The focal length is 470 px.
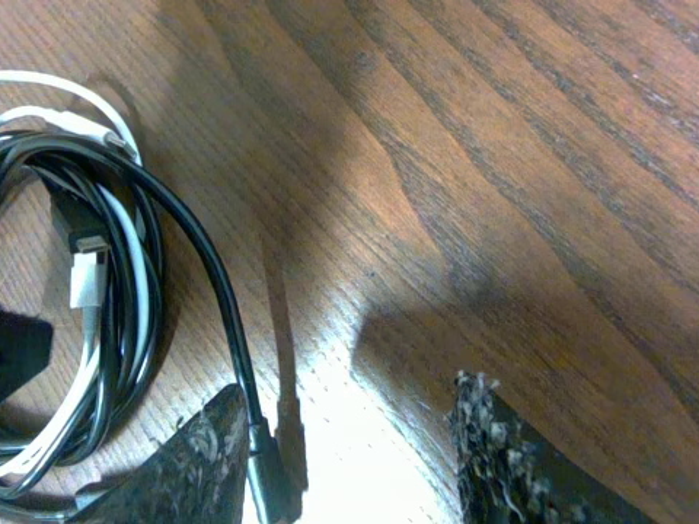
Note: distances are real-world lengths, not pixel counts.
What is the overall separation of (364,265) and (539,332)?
0.044 m

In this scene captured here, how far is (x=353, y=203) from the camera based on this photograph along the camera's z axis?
123mm

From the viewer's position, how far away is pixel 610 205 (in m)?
0.102

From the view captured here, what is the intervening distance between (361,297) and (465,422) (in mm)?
41

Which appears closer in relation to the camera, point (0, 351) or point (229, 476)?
point (229, 476)

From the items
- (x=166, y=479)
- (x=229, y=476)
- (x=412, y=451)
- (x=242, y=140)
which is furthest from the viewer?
(x=242, y=140)

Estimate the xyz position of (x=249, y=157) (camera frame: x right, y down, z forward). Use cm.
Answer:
(-2.9, -3.0, 13.5)

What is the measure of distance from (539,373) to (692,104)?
64mm

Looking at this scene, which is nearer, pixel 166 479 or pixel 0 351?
pixel 166 479

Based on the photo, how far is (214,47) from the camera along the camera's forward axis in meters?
0.141

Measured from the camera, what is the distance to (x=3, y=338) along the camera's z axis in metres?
0.120

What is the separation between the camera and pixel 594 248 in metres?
0.103

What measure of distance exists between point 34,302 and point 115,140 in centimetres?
6.6

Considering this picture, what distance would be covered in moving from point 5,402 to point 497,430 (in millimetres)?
174

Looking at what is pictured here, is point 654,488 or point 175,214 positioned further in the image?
point 175,214

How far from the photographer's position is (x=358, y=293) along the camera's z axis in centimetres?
12.1

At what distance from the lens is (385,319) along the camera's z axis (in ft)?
0.388

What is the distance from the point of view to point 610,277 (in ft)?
0.333

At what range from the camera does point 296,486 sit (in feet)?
0.408

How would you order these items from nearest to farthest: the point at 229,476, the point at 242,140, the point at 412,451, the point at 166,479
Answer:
the point at 166,479 → the point at 229,476 → the point at 412,451 → the point at 242,140

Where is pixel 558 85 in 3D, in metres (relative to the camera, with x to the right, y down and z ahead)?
(0.047, -0.040, 0.107)

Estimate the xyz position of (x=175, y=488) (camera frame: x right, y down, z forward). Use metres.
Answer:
(-0.022, 0.029, 0.060)
